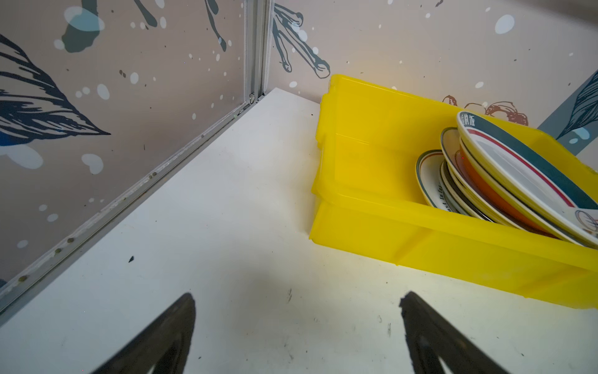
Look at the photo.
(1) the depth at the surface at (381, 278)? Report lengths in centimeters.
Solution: The depth is 23.0 cm.
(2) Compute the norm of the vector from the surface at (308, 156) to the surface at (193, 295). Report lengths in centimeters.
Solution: Estimated: 23.1 cm.
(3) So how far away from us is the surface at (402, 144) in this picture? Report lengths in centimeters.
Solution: It's about 38.3 cm away.
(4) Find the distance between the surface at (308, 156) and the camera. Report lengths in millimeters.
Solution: About 341 mm.
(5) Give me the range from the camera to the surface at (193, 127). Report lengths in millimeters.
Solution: 371 mm or so.
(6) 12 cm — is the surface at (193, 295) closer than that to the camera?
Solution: Nope.
